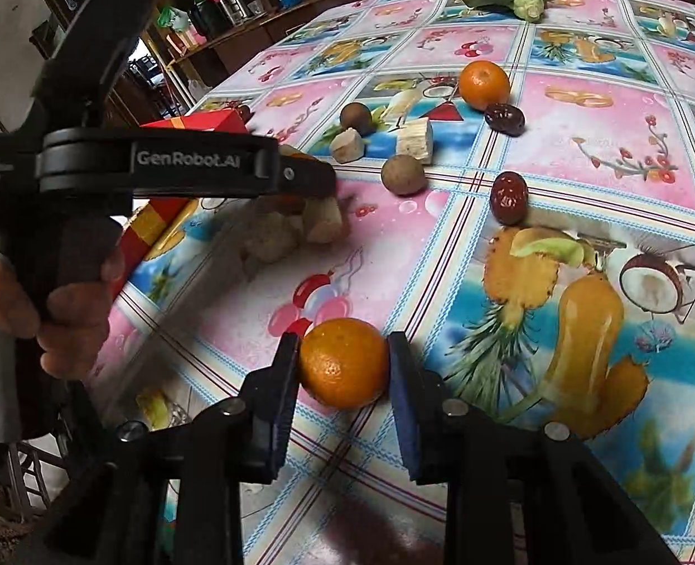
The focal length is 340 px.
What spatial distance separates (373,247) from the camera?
0.169 metres

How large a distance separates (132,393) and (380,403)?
14.9cm

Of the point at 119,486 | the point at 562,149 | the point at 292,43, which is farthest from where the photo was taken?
the point at 292,43

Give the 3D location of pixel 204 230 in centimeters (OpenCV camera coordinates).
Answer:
(-10.6, -3.7, 23.7)

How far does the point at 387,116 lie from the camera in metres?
0.237

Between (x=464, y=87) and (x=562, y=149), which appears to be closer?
(x=562, y=149)

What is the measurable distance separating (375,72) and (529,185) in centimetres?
22.1

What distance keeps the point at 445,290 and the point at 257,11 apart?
184.9cm

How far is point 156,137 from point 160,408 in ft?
0.454

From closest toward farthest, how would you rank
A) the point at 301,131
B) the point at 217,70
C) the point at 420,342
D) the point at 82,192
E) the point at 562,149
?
the point at 82,192
the point at 420,342
the point at 562,149
the point at 301,131
the point at 217,70

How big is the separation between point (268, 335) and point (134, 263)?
0.542 feet

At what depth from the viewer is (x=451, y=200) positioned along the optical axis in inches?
6.64

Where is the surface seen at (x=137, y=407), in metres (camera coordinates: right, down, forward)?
(-0.119, 0.074, 0.162)

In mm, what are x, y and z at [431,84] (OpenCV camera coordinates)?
(71, -162, 245)

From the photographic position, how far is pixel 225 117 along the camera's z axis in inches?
11.85

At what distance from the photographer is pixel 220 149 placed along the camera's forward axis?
10.1 centimetres

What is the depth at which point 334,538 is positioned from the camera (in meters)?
0.096

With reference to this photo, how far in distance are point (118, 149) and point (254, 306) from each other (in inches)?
4.31

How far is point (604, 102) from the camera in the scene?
166mm

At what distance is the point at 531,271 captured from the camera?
0.131 m

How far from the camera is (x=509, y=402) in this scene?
0.349 feet

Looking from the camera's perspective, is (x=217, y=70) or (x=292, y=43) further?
(x=217, y=70)

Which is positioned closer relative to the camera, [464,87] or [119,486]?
[119,486]
